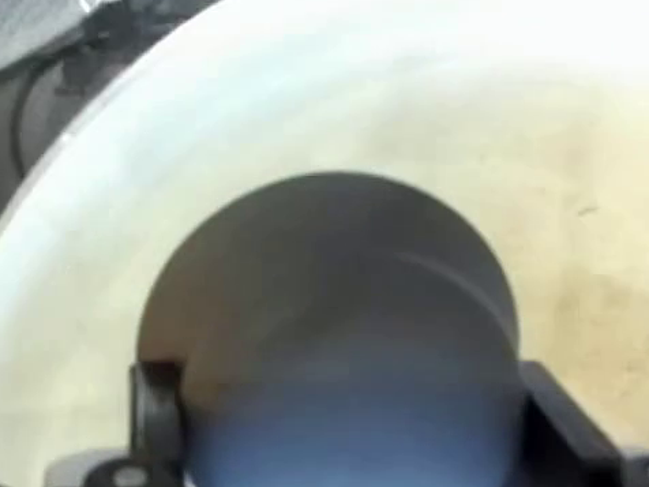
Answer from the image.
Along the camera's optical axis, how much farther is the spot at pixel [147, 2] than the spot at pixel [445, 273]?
12.1 centimetres.
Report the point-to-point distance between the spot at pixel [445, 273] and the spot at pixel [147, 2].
15.5 centimetres.
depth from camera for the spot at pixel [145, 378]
15.5 centimetres.
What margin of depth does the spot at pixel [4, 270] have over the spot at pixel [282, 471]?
4.8 centimetres.
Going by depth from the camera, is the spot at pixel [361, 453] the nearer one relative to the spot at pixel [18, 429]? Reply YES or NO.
YES.
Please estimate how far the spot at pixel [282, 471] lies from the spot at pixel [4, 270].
8.1 centimetres.
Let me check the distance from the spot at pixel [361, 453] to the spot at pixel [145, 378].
3.6 centimetres.
